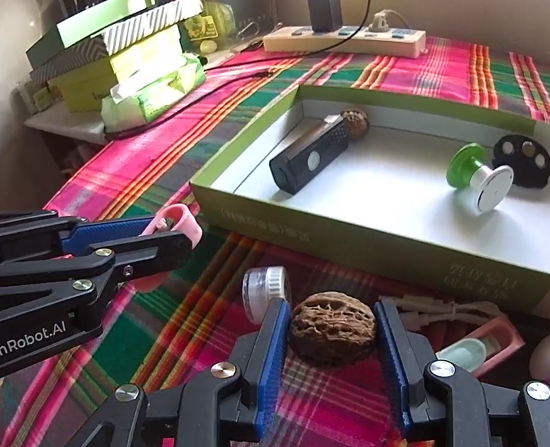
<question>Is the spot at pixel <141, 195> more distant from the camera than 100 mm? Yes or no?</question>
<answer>Yes</answer>
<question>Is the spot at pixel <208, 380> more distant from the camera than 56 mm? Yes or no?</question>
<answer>Yes</answer>
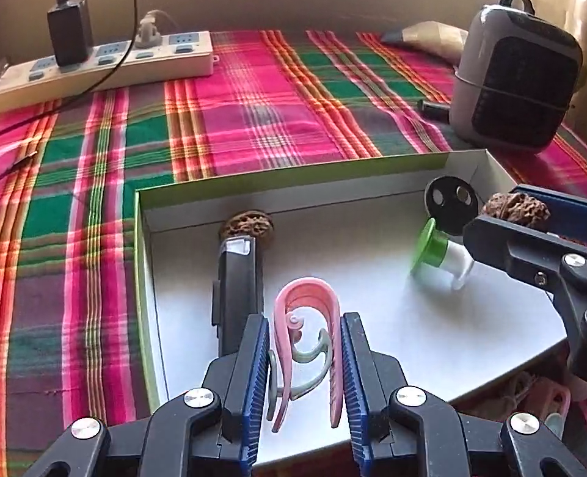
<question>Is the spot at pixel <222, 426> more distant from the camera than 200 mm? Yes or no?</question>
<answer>No</answer>
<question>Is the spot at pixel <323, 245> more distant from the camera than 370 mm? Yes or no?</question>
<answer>No</answer>
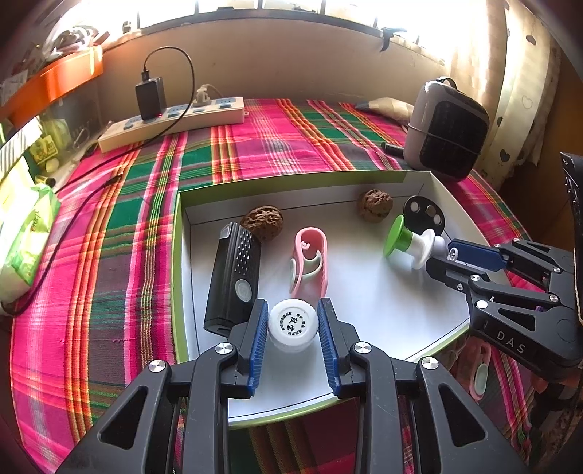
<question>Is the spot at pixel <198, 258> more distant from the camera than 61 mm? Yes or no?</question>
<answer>Yes</answer>
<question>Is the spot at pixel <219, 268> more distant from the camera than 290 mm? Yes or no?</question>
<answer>No</answer>
